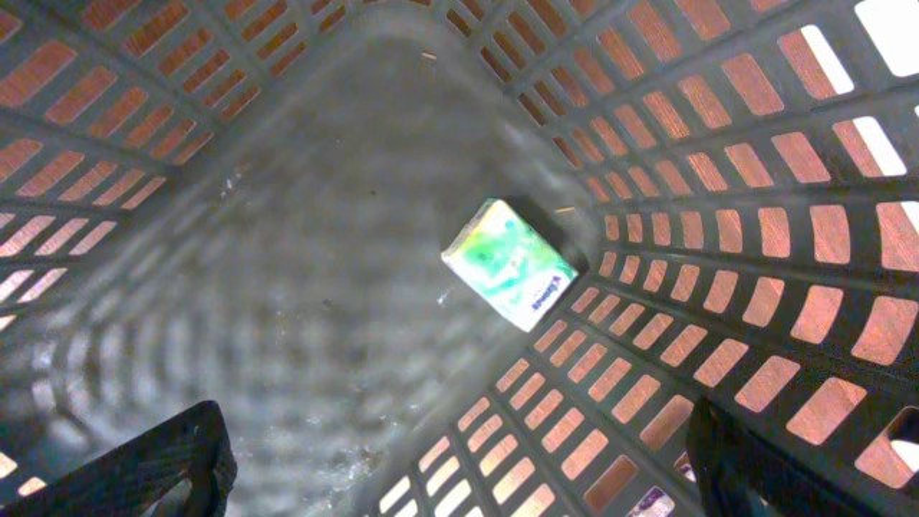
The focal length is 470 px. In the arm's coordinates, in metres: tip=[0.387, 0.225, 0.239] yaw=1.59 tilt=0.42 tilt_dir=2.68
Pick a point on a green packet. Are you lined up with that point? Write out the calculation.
Green packet: pixel (498, 256)
Going straight down, the gripper lands at: (394, 283)
Offset right in the image: about 0.062 m
Offset up in the image: about 0.020 m
Image right, in the arm's axes = (cos(yaw), sin(yaw)) = (cos(1.59), sin(1.59)) = (-0.019, 1.000)
Image up, in the arm's axes = (-sin(yaw), cos(yaw)) = (-1.000, -0.019)
Move = offset right * image right + offset up * image up = 0.062 * (-0.019, 1.000) + 0.020 * (-1.000, -0.019) = (-0.021, 0.062) m
New position = tip + move = (0.387, 0.225) + (-0.021, 0.062) = (0.366, 0.287) m
Distance to move = sqrt((-0.021)^2 + 0.062^2) = 0.065 m
Lined up (within 0.02 m)? 0.065 >= 0.02, so no
